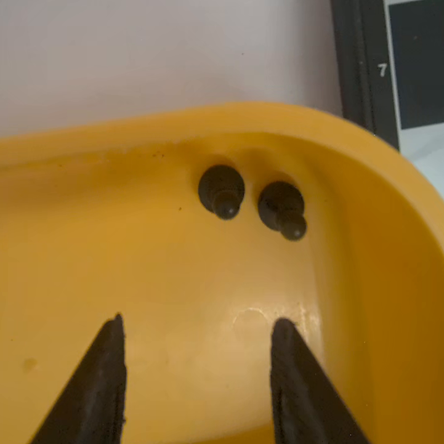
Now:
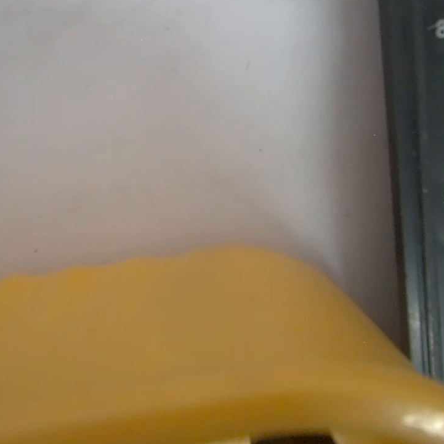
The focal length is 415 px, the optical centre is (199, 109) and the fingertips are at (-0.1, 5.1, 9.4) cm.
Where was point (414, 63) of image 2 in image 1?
out of view
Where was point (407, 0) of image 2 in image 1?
out of view
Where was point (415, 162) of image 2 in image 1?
[353, 41]
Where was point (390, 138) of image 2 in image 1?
[334, 28]
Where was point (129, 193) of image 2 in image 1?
[141, 88]
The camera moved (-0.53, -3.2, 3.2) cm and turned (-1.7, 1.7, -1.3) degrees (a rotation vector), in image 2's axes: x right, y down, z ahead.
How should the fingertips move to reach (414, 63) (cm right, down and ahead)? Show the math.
Same point in image 1: out of view, so can't triangulate
Estimated depth ≈ 8.8 cm
Right of the camera = (x - centre x) × depth / focal length = (414 - 199) × 8.8 / 415 = 4.6 cm
Down from the camera = (y - centre y) × depth / focal length = (63 - 109) × 8.8 / 415 = -1.0 cm
Offset = (right, down, depth) - fingertips = (4.6, -1.0, 8.8) - (-0.1, 5.1, 9.4) = (4.7, -6.1, -0.6) cm
Between the fingers? no
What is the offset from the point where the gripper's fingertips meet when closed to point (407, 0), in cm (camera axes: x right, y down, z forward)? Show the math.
Same point in image 1: out of view, so can't triangulate
Estimated depth ≈ 8.7 cm
Right of the camera ≈ 4.4 cm
Down from the camera ≈ -2.1 cm
Offset = (right, down, depth) - fingertips = (4.4, -2.1, 8.7) - (-0.1, 5.1, 9.4) = (4.5, -7.2, -0.7) cm
Between the fingers? no
